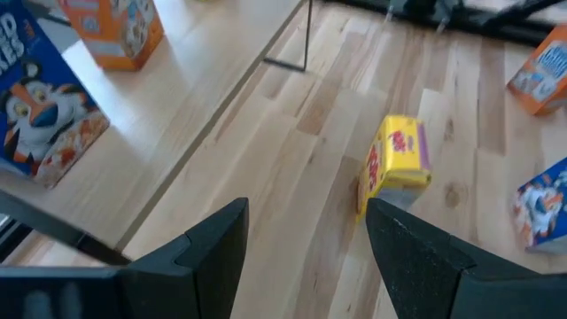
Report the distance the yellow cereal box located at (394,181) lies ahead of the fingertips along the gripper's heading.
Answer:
About 5.7 in, forward only.
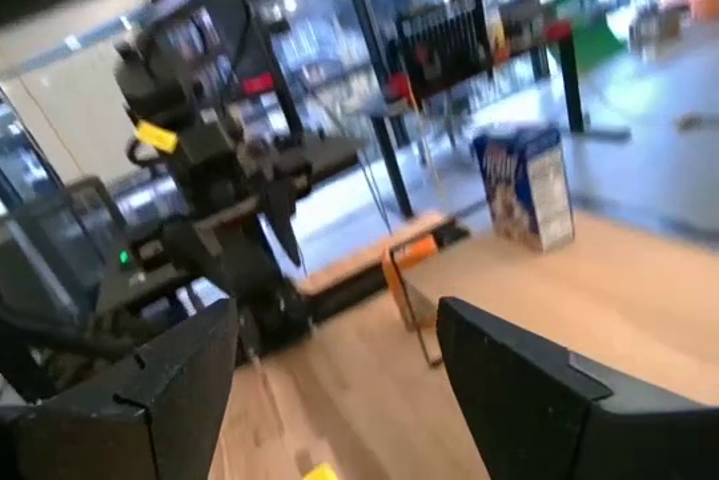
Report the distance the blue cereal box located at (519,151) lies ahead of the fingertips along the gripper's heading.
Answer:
About 11.9 in, forward only.
